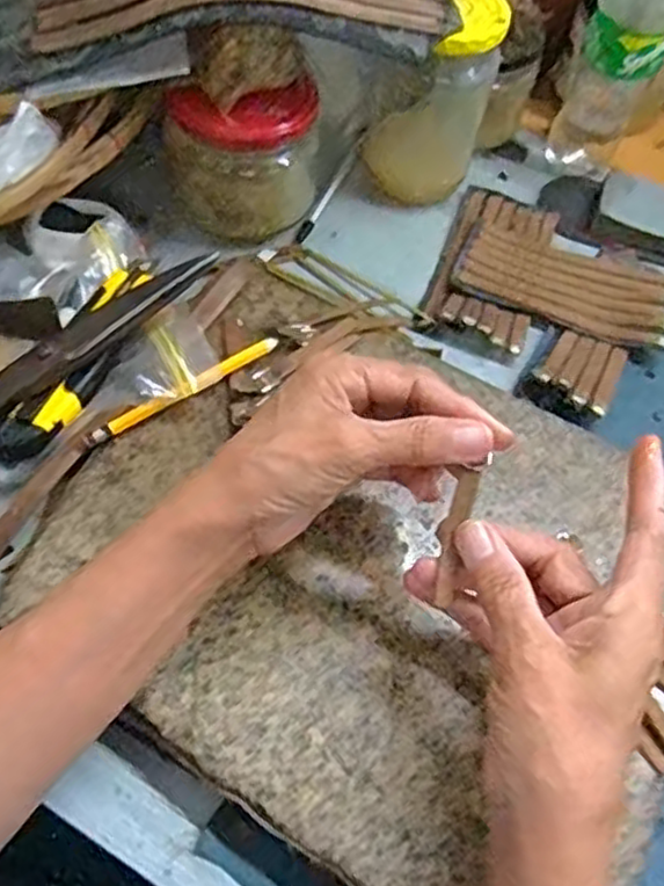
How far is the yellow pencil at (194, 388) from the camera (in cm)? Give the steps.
Opposite edges: (85, 443), (278, 340)
Physical size parallel to the image plane ≈ 12.0 cm
Apparent size = √((278 - 85)² + (443 - 340)²) = 219 px
Focal length ≈ 800 px
Distance = focal length × physical size / apparent size = 800 × 12.0 / 219 = 43.8 cm
